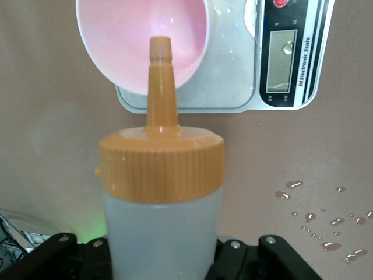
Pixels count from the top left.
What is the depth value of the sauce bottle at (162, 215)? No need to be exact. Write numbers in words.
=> Eight centimetres.
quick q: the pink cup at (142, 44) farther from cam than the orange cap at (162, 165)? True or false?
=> True.
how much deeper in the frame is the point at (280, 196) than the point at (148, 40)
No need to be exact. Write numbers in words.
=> Twelve centimetres.
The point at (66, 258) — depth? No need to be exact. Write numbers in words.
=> Ten centimetres.
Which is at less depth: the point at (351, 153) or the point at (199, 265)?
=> The point at (199, 265).
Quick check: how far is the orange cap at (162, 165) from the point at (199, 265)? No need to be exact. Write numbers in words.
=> Four centimetres.
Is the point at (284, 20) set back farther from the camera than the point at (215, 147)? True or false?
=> False.
